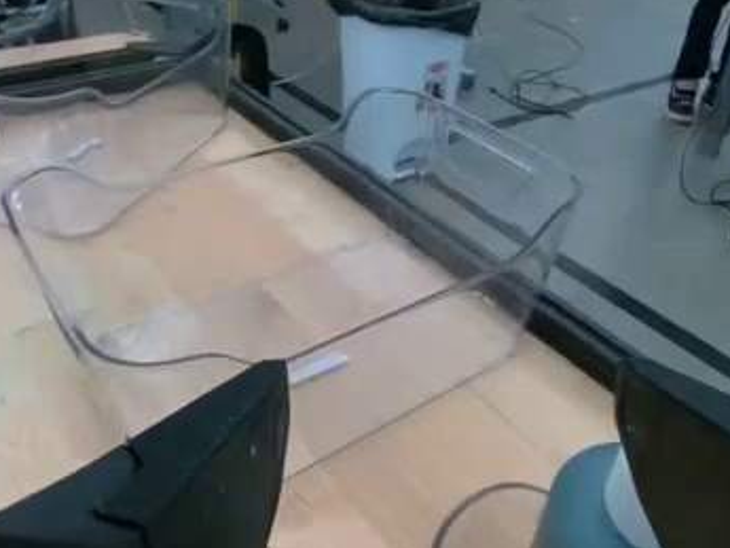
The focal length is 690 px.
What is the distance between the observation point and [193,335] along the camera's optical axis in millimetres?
407

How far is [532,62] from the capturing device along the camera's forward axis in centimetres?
332.8

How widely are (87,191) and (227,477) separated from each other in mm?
500

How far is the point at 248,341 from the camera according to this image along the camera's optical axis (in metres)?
0.403

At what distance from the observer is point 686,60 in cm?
274.0

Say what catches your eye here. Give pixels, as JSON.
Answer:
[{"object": "clear bins", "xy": [320, 244]}]

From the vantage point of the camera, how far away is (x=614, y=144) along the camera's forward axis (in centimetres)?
261.7

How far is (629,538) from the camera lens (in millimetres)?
142

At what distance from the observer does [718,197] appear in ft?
7.530

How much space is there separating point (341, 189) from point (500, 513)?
30.3 cm

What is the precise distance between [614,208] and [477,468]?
2065 mm

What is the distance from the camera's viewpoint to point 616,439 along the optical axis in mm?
352

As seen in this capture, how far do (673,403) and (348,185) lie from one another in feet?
1.529

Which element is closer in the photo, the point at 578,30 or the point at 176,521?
the point at 176,521

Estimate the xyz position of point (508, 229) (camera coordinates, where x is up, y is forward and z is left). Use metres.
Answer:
(0.027, 0.417, -0.088)

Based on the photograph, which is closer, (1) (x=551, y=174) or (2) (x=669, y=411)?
(2) (x=669, y=411)

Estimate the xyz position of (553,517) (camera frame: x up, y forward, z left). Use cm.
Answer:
(-5.6, 15.7, -4.4)

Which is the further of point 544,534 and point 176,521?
point 544,534
